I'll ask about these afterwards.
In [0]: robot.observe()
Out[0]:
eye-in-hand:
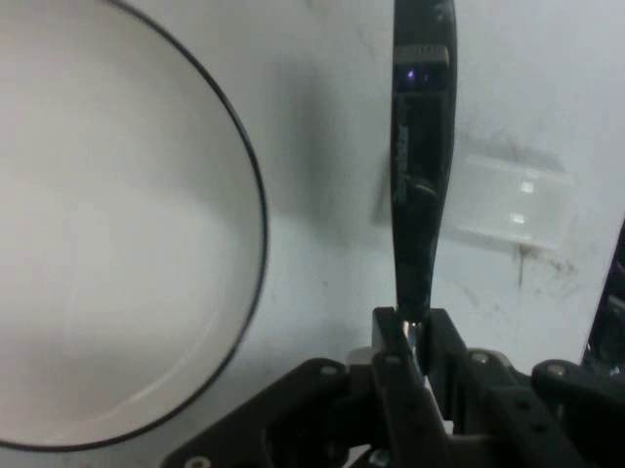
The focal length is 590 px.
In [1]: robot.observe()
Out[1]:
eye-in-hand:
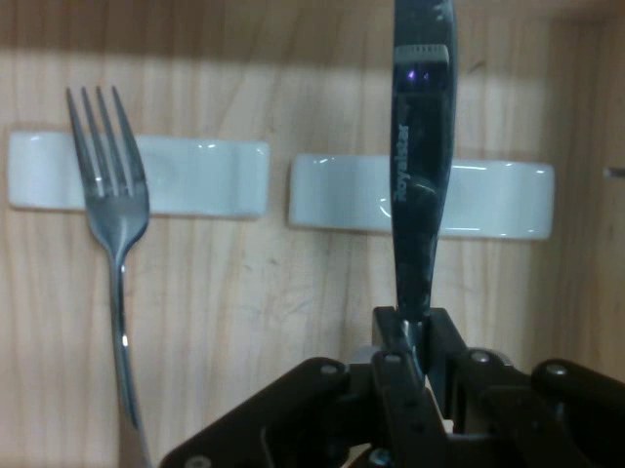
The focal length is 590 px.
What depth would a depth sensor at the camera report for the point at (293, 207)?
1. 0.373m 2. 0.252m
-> 2
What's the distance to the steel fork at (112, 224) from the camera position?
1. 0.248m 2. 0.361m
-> 1
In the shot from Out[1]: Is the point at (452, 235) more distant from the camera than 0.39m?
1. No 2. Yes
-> 1
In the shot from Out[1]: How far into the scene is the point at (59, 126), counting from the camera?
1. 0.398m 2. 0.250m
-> 2
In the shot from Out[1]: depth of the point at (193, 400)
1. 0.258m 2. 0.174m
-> 1
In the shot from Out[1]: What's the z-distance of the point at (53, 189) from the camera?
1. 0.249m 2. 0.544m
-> 1
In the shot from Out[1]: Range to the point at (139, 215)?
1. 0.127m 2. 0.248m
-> 2
